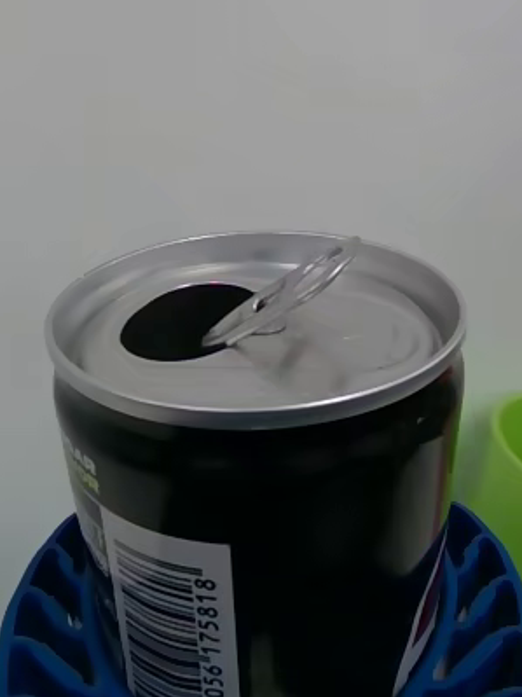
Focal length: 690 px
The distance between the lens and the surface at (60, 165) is 27.9 centimeters.
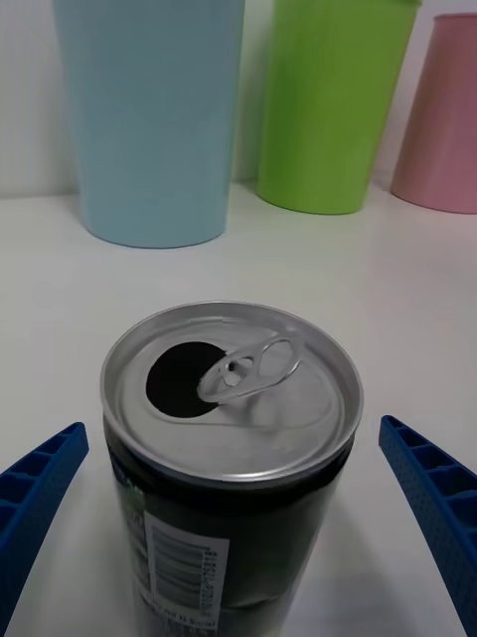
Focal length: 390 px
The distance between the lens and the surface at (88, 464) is 17.5 centimeters.
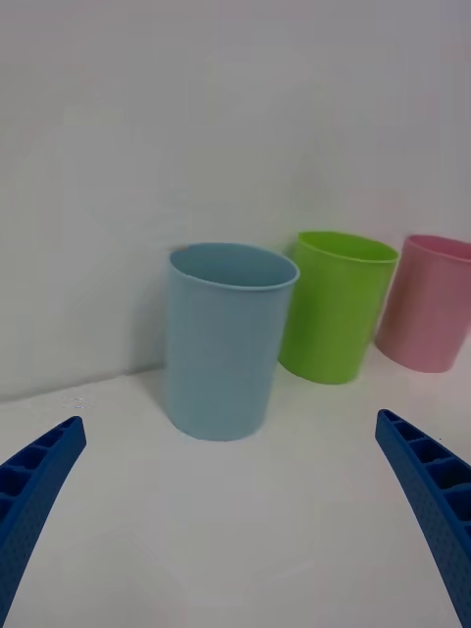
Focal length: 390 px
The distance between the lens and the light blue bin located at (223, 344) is 43.7 centimeters.
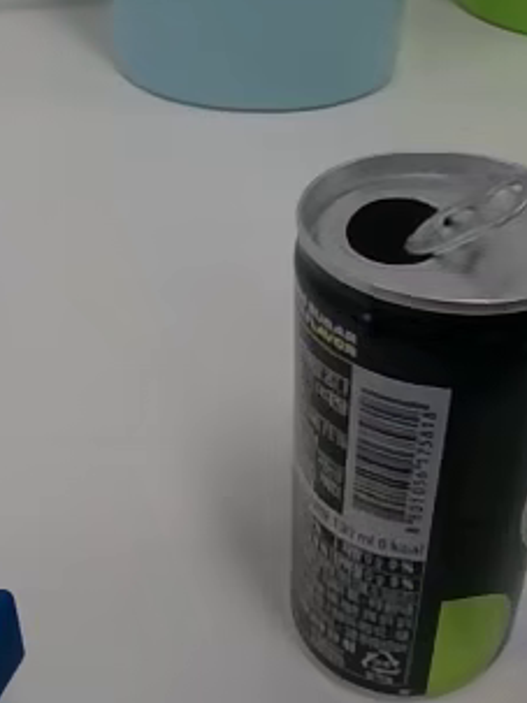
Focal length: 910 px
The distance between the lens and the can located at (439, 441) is 14.8 centimeters.
